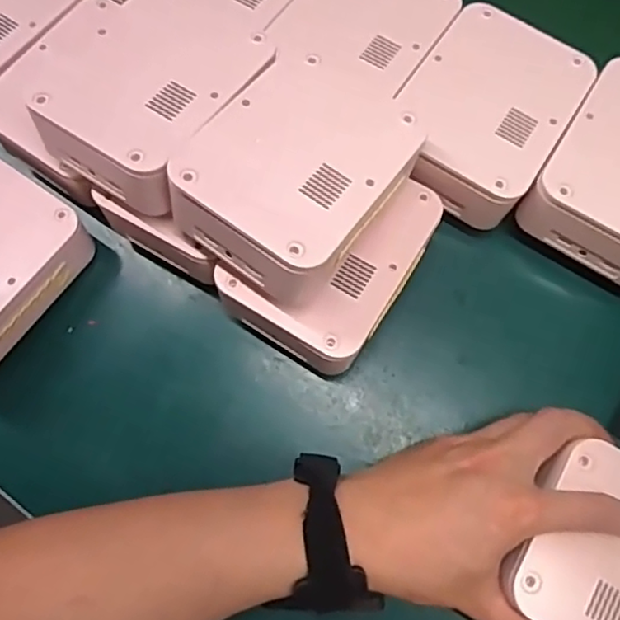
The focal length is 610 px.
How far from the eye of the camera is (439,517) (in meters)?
0.308

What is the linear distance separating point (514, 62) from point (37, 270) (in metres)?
0.335

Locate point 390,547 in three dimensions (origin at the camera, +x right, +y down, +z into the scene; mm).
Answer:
(39, 115, 305)

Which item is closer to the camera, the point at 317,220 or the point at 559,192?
the point at 317,220

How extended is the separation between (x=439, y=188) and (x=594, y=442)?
0.167 metres

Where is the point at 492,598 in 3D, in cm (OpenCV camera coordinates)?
(9.2, 14.6, 32.2)

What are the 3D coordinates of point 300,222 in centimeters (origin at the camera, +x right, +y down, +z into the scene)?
(-0.5, -4.5, 30.5)

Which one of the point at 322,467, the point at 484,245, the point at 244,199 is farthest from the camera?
the point at 484,245

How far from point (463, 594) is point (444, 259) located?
20.7 cm

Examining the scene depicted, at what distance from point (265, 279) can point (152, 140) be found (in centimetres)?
9.6

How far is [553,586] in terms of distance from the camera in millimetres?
317

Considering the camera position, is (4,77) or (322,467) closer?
(322,467)

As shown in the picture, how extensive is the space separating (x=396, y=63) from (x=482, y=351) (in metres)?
0.195

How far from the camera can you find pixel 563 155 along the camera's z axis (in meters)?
0.372

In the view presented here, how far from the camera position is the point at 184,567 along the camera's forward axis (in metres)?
0.309

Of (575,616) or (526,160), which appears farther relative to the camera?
(526,160)

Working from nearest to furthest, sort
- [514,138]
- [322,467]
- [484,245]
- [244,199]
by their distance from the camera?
[244,199], [322,467], [514,138], [484,245]

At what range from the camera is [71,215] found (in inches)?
15.54

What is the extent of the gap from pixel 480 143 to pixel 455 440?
6.97 inches

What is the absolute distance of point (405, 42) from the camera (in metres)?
0.397

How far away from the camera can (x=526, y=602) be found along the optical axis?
31.6cm

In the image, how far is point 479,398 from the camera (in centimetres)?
40.2

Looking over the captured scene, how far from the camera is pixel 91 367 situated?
1.384 feet
